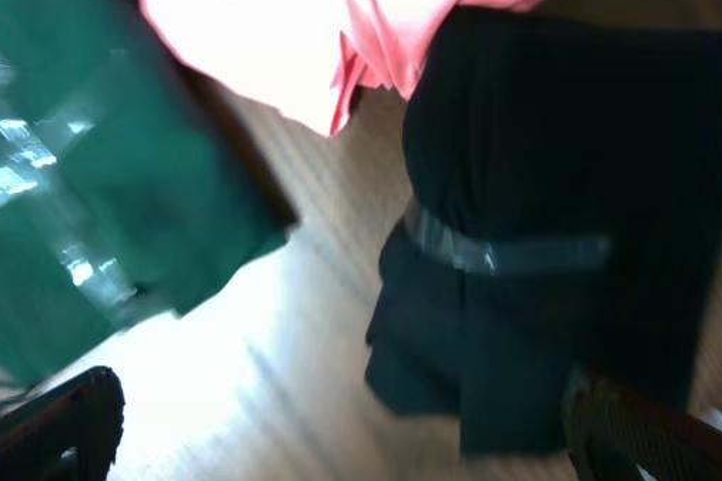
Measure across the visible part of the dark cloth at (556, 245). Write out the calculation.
Real size ≈ 16.1 cm
Opposite edges: (520, 451), (595, 28)
Apparent size = √((595 - 520)² + (451 - 28)²) = 430 px
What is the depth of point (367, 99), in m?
0.204
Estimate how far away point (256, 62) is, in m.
0.181
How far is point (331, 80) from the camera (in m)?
0.178
